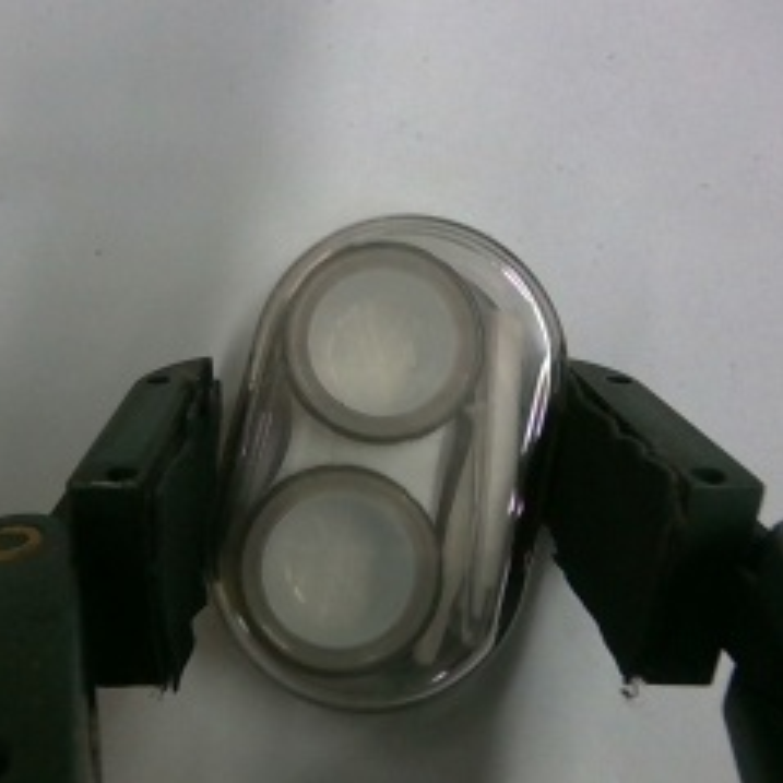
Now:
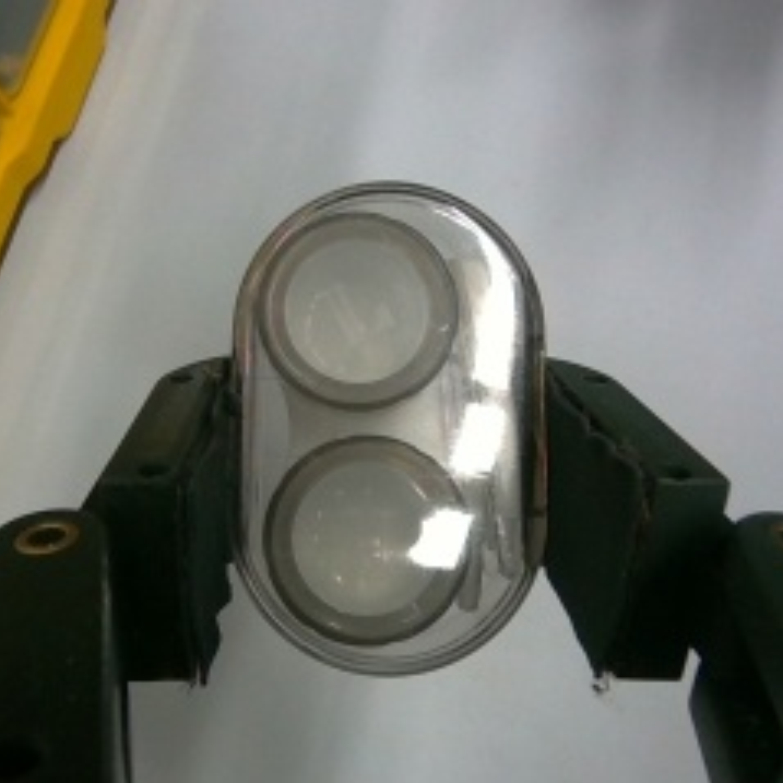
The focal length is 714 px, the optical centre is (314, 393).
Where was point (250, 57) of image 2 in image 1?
out of view
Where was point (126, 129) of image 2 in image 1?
out of view
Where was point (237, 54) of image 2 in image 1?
out of view
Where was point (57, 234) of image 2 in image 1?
out of view
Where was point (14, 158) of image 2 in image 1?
out of view
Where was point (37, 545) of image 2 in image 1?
on the gripper
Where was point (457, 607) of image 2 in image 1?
moved
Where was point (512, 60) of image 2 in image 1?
out of view
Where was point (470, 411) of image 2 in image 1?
moved
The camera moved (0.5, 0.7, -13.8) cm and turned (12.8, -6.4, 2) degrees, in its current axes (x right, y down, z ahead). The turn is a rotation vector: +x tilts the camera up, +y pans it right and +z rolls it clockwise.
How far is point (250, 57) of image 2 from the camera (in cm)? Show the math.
Match in image 1: out of view, so can't triangulate
Depth by eye ≈ 30.3 cm
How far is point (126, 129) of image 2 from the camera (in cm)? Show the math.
Match in image 1: out of view, so can't triangulate
Depth by eye ≈ 29.8 cm
